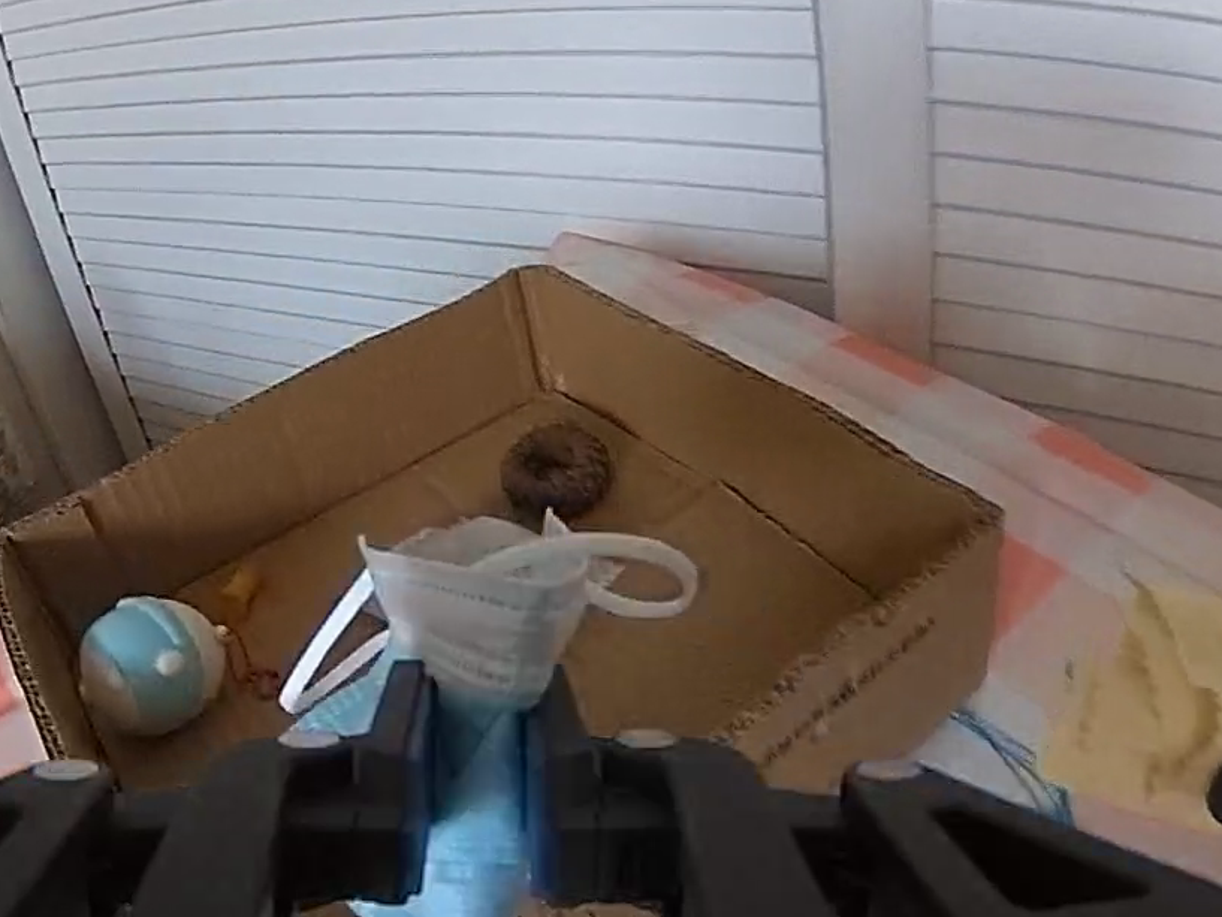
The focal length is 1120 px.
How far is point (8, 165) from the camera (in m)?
0.95
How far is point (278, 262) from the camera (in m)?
0.83
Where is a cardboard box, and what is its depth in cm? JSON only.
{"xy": [863, 658], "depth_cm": 26.7}
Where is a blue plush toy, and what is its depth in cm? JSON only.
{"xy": [148, 658], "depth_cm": 34.3}
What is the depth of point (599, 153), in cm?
61.4
